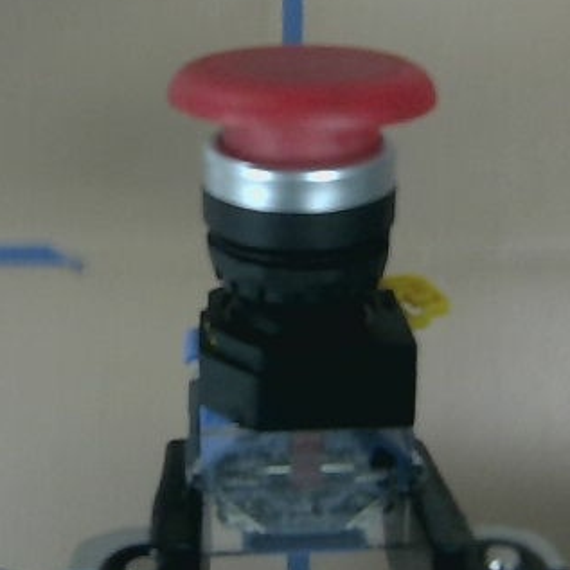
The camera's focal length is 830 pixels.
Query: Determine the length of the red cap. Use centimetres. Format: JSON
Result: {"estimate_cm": 3.9}
